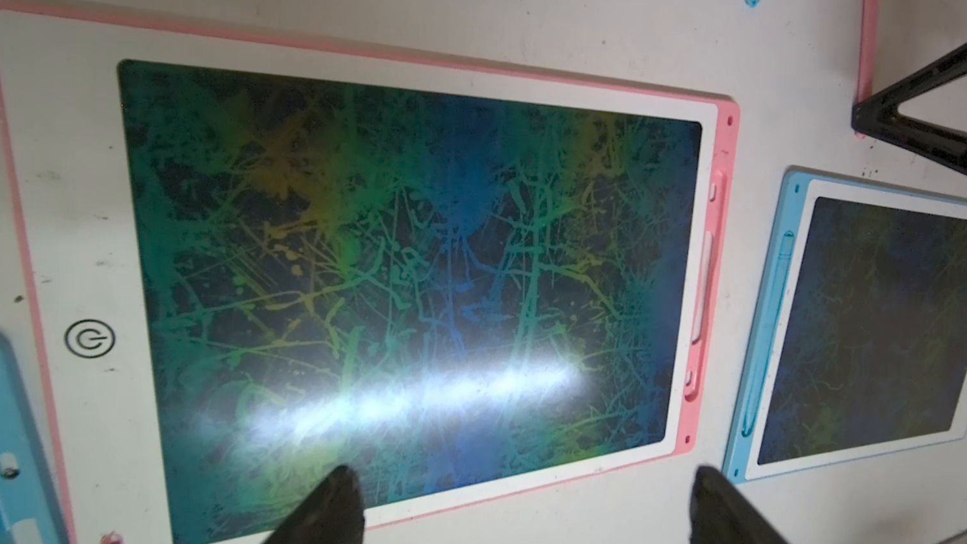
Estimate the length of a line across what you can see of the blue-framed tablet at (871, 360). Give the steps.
Physical size ≈ 18.9 cm
Endpoints: (851, 459), (907, 192)
Size in the image = √((907 - 851)² + (459 - 192)²) = 273 px
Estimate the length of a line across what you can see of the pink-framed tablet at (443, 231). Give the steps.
Physical size ≈ 29.0 cm
Endpoints: (29, 301), (728, 184)
Size in the image = √((728 - 29)² + (301 - 184)²) = 709 px
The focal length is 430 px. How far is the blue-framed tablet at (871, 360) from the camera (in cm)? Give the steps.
Depth = focal length × physical size / size in the image = 430 × 18.9 / 273 = 29.8 cm
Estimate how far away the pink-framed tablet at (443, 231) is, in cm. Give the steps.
Depth = focal length × physical size / size in the image = 430 × 29.0 / 709 = 17.6 cm
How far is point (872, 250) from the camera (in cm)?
28.9
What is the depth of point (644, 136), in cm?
21.0
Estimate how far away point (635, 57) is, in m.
0.203
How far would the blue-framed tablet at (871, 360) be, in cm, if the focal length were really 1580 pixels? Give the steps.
Depth = focal length × physical size / size in the image = 1580 × 18.9 / 273 = 109.4 cm
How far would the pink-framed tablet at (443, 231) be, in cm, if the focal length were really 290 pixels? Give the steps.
Depth = focal length × physical size / size in the image = 290 × 29.0 / 709 = 11.9 cm
